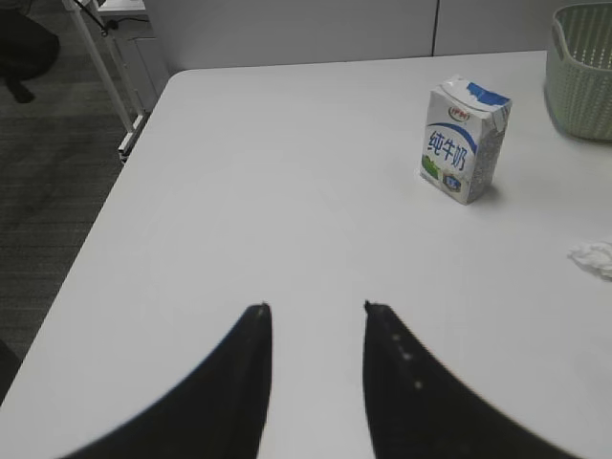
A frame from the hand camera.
Q: What's the range from the camera to the point at (140, 235)? No need to be exact. Write numbers in words.
A: four hundred seventy-one millimetres
Q: Give me the depth of the white-and-blue carton. No need to be exact. Write numbers in words.
A: four hundred twenty-five millimetres
